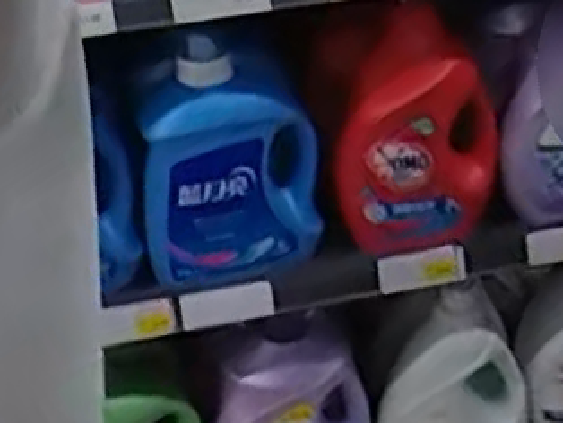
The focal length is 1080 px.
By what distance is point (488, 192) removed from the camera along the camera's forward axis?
1270 mm

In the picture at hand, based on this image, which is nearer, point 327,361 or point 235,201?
point 235,201

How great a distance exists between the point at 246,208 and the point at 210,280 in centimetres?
9.1

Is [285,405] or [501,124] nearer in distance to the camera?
[501,124]

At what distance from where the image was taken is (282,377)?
1.34 metres

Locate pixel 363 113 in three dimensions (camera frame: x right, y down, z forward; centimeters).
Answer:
(9.1, -11.0, 121.3)

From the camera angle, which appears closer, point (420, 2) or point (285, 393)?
point (420, 2)

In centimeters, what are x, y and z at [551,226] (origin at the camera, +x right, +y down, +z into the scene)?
(32.3, 1.7, 132.7)

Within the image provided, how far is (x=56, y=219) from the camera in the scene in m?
0.31

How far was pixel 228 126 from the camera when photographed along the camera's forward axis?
3.756 feet

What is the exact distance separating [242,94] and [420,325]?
1.444 ft

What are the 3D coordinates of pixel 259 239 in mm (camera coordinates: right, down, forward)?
(-25, 30, 1196)

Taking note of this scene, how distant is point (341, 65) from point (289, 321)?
13.17 inches

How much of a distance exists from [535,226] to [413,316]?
19.2cm

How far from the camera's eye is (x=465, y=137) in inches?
48.52

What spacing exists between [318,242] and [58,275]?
929mm

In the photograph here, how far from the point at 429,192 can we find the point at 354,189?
85mm

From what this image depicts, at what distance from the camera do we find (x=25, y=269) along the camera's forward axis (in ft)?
1.01

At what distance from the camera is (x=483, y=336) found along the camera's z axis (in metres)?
1.39

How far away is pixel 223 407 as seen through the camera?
1.35m

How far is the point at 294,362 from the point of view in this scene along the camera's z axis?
1.34 m
